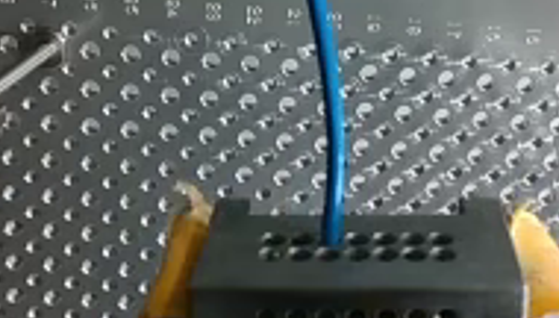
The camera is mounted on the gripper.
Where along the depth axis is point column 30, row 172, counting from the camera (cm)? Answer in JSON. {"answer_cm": 47.4}
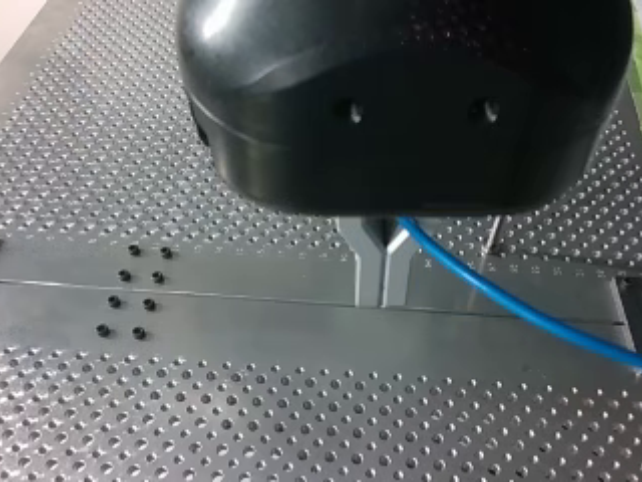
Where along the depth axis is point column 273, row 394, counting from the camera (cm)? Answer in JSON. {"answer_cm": 47.9}
